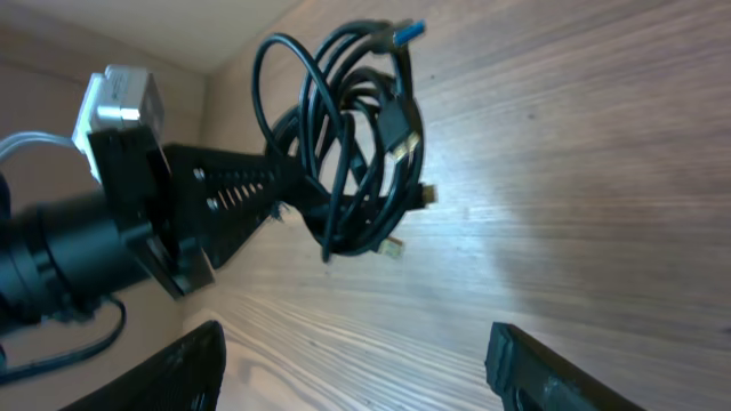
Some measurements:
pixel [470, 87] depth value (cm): 37.5
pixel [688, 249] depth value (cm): 24.0
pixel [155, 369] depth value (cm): 6.6
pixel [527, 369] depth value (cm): 7.6
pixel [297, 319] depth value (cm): 53.4
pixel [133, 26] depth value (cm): 71.7
